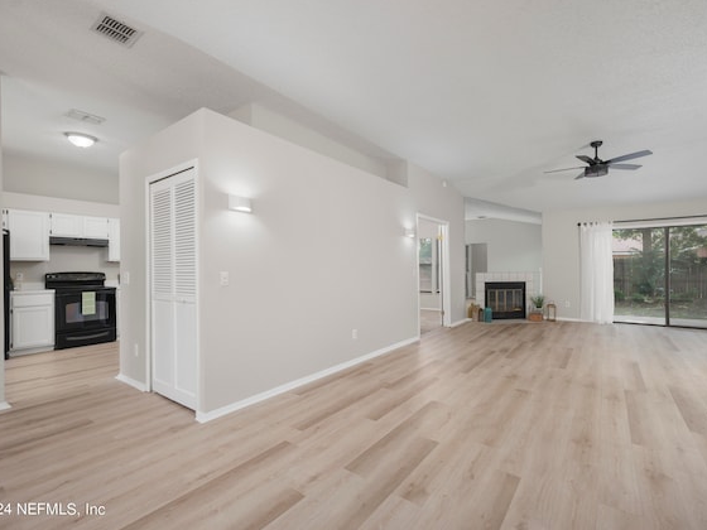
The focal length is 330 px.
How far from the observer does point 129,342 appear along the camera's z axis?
3.70 metres

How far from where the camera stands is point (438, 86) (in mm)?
3104

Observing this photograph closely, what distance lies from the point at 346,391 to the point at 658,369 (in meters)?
3.83

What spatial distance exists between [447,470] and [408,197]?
164 inches

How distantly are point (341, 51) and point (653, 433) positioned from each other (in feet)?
12.3

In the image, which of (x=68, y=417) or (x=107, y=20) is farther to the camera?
(x=68, y=417)

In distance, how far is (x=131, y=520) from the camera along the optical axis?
1.65m

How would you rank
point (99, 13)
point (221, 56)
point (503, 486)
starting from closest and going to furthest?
point (503, 486)
point (99, 13)
point (221, 56)

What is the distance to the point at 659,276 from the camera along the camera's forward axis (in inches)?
269

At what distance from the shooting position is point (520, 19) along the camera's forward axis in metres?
2.21

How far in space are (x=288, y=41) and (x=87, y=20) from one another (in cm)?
136

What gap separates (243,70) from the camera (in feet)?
9.62

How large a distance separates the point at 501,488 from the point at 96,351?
5734mm

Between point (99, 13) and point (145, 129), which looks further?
point (145, 129)

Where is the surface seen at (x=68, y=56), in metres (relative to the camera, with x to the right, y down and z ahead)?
(-2.30, -1.70, 2.81)

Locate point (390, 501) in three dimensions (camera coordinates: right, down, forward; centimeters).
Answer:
(20, 123, 171)

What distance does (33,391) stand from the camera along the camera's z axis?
347 cm

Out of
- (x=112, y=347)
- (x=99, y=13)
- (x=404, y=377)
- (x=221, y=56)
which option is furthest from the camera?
(x=112, y=347)

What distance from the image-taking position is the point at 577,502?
1640 mm

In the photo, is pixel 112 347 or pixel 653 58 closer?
pixel 653 58

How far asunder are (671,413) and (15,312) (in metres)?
7.73

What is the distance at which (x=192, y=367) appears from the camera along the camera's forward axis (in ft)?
9.44

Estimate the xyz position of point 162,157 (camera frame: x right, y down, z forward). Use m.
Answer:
(-1.79, -1.02, 3.20)
